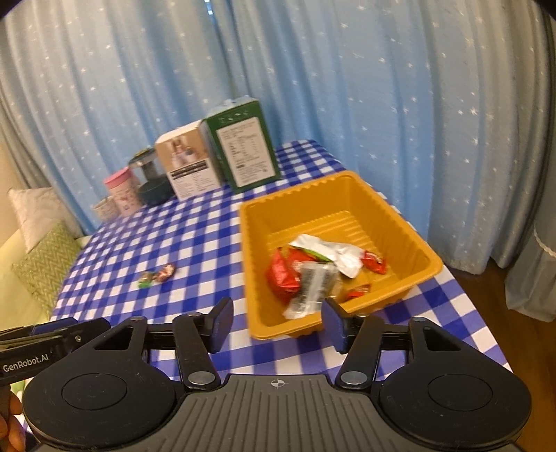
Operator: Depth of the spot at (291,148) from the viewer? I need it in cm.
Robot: 79.1
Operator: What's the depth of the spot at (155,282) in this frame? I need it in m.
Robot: 0.455
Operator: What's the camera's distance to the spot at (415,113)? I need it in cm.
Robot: 76.6
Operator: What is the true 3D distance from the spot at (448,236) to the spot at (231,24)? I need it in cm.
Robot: 125.1
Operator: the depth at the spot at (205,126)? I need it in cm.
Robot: 65.6
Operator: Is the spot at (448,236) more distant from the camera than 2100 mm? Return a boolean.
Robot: false
